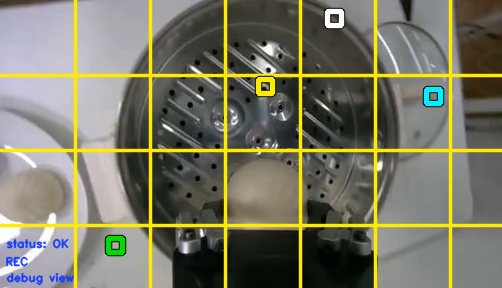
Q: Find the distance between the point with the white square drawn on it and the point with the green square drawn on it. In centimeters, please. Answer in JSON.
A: {"result_cm": 46.8}
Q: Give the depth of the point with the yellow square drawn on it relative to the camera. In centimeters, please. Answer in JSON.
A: {"result_cm": 31.9}
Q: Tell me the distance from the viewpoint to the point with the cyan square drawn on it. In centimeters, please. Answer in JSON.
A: {"result_cm": 55.1}
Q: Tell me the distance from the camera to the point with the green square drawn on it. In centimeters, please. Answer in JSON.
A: {"result_cm": 43.1}
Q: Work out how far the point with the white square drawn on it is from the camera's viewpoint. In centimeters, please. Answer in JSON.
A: {"result_cm": 25.8}
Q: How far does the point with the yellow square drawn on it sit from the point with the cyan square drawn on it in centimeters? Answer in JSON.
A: {"result_cm": 44.2}
